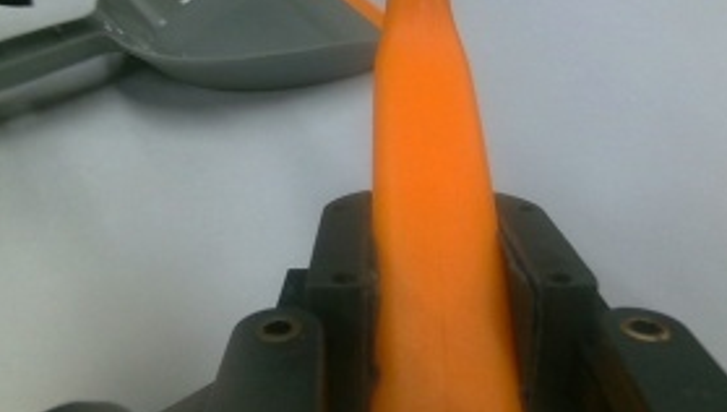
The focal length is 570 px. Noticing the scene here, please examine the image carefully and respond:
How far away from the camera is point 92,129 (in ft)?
0.98

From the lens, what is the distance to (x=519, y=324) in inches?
3.14

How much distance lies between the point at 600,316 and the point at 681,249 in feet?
0.50

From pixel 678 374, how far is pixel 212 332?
16.9 cm

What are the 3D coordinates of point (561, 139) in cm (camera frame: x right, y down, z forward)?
(8.8, -2.9, 24.8)

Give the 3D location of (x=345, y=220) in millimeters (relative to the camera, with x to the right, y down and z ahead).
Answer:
(-3, 2, 97)

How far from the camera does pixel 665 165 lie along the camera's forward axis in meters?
0.23

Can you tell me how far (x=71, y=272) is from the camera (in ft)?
0.76

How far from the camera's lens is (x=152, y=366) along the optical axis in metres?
0.20

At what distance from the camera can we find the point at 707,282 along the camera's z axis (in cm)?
18.9

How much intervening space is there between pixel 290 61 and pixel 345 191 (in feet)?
0.27

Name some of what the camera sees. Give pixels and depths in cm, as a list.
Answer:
- brush handle (428, 157): 9.0 cm

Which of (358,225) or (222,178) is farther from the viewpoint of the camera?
(222,178)

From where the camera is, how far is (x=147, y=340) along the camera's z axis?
0.20 meters

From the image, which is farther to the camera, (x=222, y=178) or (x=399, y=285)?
(x=222, y=178)

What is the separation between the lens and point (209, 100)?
0.994 feet

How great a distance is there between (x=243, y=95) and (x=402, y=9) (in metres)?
0.21

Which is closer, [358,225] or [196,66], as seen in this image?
[358,225]
